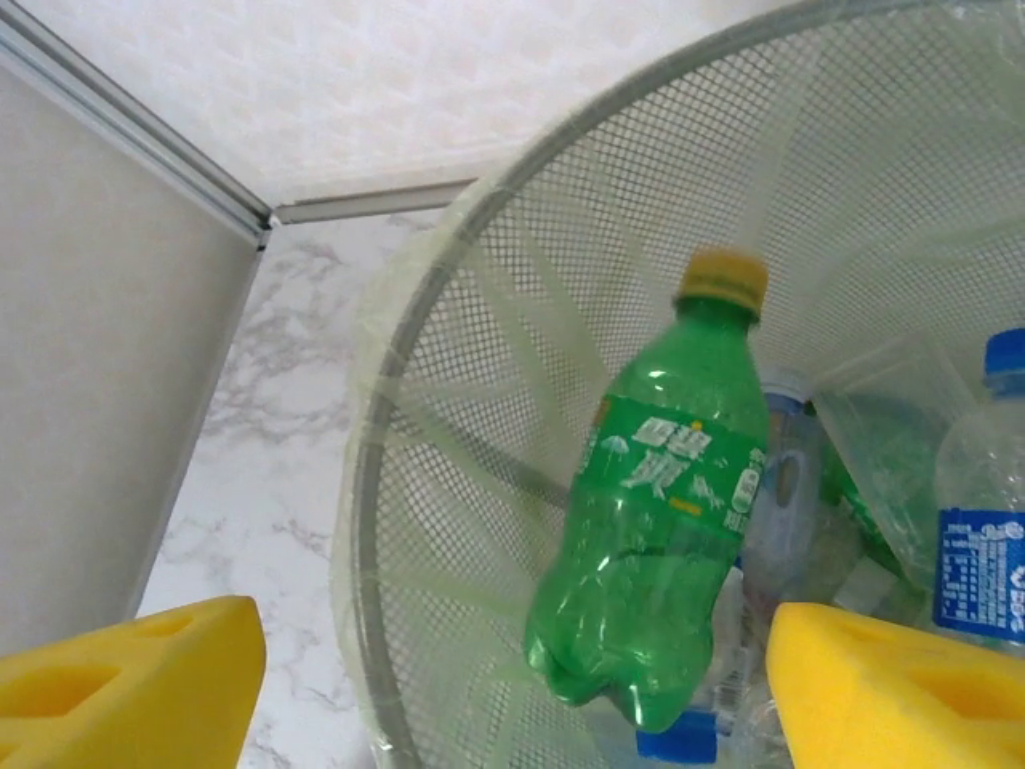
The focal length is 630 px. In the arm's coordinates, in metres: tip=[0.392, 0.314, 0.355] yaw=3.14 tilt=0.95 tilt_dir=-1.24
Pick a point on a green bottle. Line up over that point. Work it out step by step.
Green bottle: pixel (665, 515)
Going straight down, the gripper lands at: (648, 656)
Gap right in the picture ~ 0.010 m
Gap up in the picture ~ 0.033 m
Picture right, in the arm's axes = (cos(yaw), sin(yaw)) = (cos(3.14), sin(3.14)) = (-1.000, 0.002)
Picture up, in the arm's axes = (-sin(yaw), cos(yaw)) = (-0.002, -1.000)
Move = gap right * picture right + gap up * picture up = 0.010 * (-1.000, 0.002) + 0.033 * (-0.002, -1.000) = (-0.010, -0.033) m
Target = tip + move = (0.392, 0.314) + (-0.010, -0.033) = (0.382, 0.281) m
Length of the move = sqrt((-0.010)**2 + (-0.033)**2) = 0.034 m
Lined up to begin with (within 0.02 m)? 0.034 >= 0.02, so no
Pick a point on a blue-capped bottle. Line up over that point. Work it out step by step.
Blue-capped bottle: pixel (979, 527)
Going straight down, the gripper lands at: (648, 656)
Gap right in the picture ~ 0.095 m
Gap up in the picture ~ 0.042 m
Picture right, in the arm's axes = (cos(yaw), sin(yaw)) = (cos(3.14), sin(3.14)) = (-1.000, 0.002)
Picture up, in the arm's axes = (-sin(yaw), cos(yaw)) = (-0.002, -1.000)
Move = gap right * picture right + gap up * picture up = 0.095 * (-1.000, 0.002) + 0.042 * (-0.002, -1.000) = (-0.095, -0.042) m
Target = tip + move = (0.392, 0.314) + (-0.095, -0.042) = (0.297, 0.272) m
Length of the move = sqrt((-0.095)**2 + (-0.042)**2) = 0.104 m
Lined up to begin with (within 0.02 m)? 0.104 >= 0.02, so no
